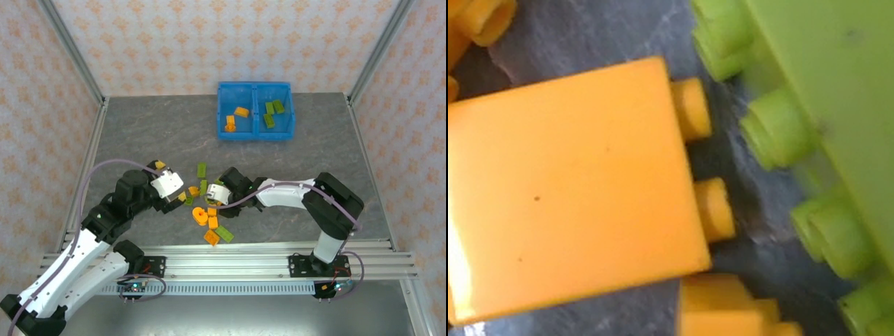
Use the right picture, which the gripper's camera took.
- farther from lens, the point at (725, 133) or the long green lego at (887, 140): point at (725, 133)
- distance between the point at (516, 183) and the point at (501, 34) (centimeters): 2.8
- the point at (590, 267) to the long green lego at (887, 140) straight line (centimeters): 4.4
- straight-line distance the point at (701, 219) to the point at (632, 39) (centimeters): 3.5
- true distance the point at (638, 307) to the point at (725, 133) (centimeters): 3.3
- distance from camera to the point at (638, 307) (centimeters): 9.6
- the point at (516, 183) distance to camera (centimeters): 8.2
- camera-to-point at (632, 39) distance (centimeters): 9.8
